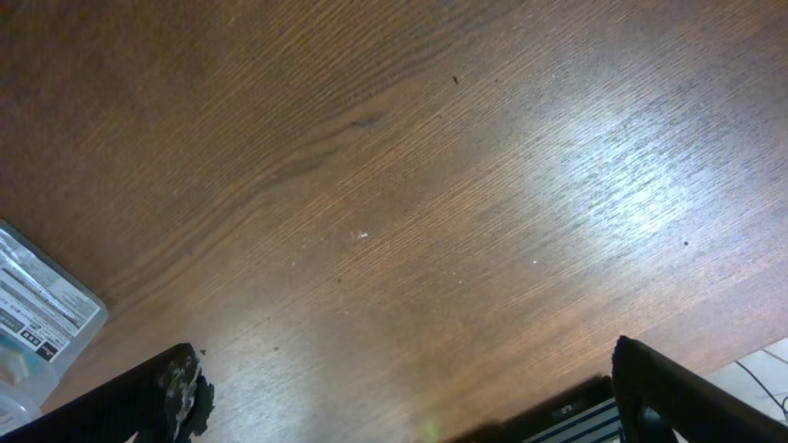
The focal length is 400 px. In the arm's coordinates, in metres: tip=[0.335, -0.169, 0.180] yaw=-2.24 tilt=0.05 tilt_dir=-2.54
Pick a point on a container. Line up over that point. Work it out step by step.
Container: at (53, 313)
Going straight down, the gripper lands at: (379, 151)
Gap right in the image ≈ -0.220 m
Gap up in the image ≈ -0.099 m
Image right, in the arm's axes = (cos(yaw), sin(yaw)) = (cos(-2.24), sin(-2.24)) = (-0.620, -0.784)
Image up, in the arm's axes = (-sin(yaw), cos(yaw)) = (0.784, -0.620)
Move = gap right × image right + gap up × image up = -0.220 × (-0.620, -0.784) + (-0.099) × (0.784, -0.620) = (0.059, 0.234) m
Target = tip + move = (0.335, -0.169) + (0.059, 0.234) = (0.394, 0.065) m
Distance to move = √(0.059² + 0.234²) = 0.241 m
Lined up before moving (within 0.02 m)? 0.241 ≥ 0.02, so no
